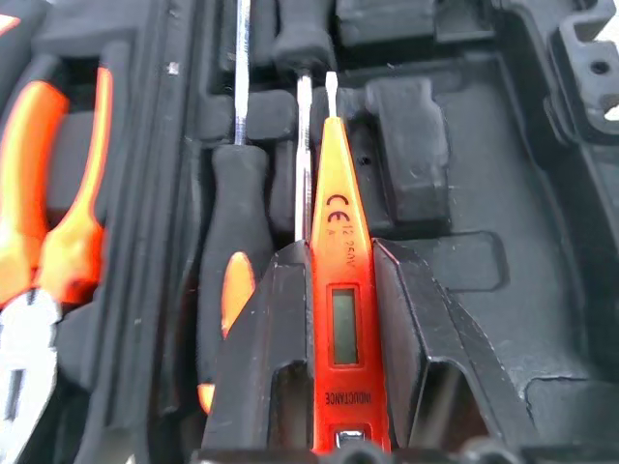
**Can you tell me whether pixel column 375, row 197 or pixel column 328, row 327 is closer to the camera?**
Between pixel column 375, row 197 and pixel column 328, row 327, the one closer to the camera is pixel column 328, row 327.

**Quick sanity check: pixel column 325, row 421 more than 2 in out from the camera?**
Yes.

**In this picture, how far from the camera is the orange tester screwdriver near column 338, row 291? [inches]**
The orange tester screwdriver near column 338, row 291 lies at roughly 3.5 in from the camera.

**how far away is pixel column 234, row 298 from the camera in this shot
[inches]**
Pixel column 234, row 298 has a depth from the camera of 4.1 in.

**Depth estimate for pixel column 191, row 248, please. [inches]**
The estimated depth of pixel column 191, row 248 from the camera is 4.5 in.

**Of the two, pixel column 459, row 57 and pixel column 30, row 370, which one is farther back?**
Comparing how far pixel column 459, row 57 and pixel column 30, row 370 are from the camera, the farther is pixel column 459, row 57.

